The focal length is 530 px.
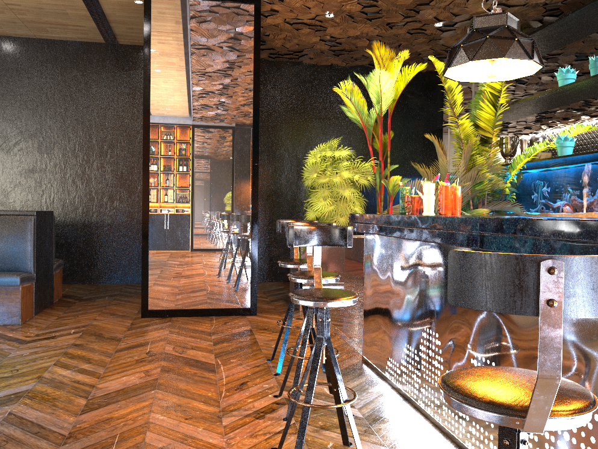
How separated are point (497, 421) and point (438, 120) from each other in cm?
878

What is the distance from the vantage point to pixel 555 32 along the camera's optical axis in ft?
21.6

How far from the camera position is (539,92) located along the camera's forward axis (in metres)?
10.8

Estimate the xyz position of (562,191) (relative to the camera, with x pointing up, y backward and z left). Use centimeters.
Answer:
(39, -624, -308)

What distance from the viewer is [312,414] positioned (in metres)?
3.10

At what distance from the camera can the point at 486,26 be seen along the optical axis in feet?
10.6

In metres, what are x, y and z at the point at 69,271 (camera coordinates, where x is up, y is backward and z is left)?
(-0.72, -8.22, 3.53)

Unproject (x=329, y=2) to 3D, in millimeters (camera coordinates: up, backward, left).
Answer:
(2602, -6256, -353)

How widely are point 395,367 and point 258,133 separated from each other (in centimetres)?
324

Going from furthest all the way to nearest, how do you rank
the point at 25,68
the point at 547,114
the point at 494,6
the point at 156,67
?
the point at 547,114 → the point at 25,68 → the point at 156,67 → the point at 494,6

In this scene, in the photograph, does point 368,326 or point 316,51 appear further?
point 316,51

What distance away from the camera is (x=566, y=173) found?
6.17m

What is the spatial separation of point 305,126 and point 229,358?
537cm

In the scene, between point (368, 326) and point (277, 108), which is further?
point (277, 108)

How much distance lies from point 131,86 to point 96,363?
214 inches

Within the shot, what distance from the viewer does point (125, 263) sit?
8.38 metres

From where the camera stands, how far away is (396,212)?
23.9ft

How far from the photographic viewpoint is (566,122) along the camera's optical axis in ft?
46.3

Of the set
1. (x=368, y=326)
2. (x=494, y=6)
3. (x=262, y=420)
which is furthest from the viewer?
(x=368, y=326)

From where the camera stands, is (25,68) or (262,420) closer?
(262,420)

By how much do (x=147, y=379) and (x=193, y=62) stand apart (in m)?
3.54

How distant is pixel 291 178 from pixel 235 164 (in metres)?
2.96

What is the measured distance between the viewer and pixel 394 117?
30.0 feet
